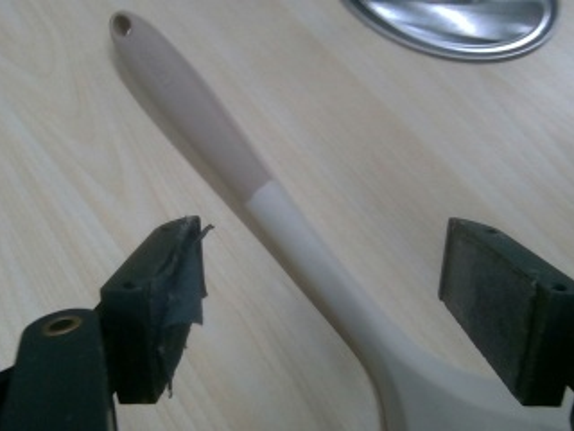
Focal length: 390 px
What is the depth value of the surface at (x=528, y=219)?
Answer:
~17.5 cm
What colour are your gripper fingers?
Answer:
Black or very dark grey
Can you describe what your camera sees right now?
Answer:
A pale utensil with a two-tone handle lies diagonally across a light wood-grain surface, its wider end running out of view at the bottom right. Part of a shiny, rounded metal object shows at the top right. My two dark gripper fingers are visible at the left and right, and the covering on the left one looks torn.
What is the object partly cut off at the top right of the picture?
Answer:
A shiny metal object with a rounded rim
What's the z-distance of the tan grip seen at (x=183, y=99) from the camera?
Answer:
~18.4 cm
